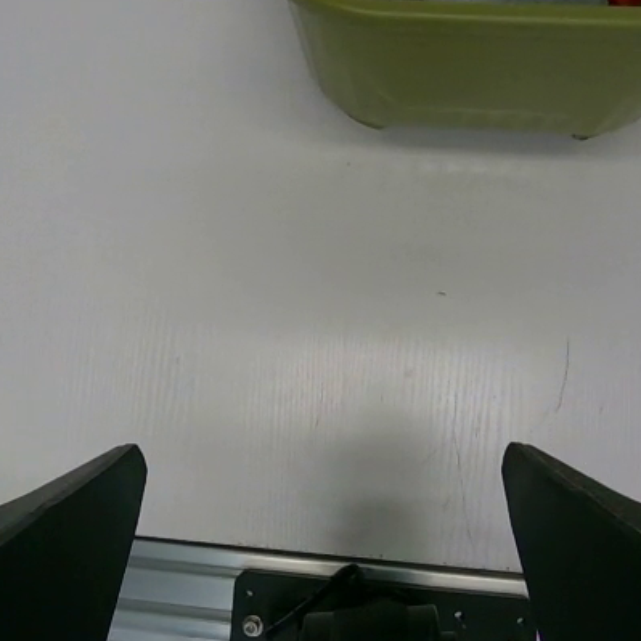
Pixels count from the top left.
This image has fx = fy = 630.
What's the fingertip-to-target distance if the target is the green bin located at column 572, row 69? Answer in a sentence.
Measured at the fingertips, my distance to the green bin is 28.1 centimeters.
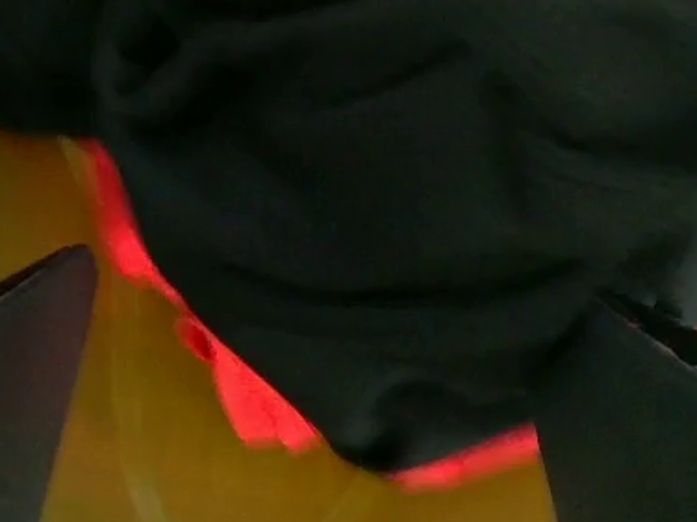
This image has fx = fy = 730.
What's the fingertip-to-target distance if the target is the black garment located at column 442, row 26? Answer in a sentence.
Measured at the fingertips, my distance to the black garment is 6.3 centimeters.
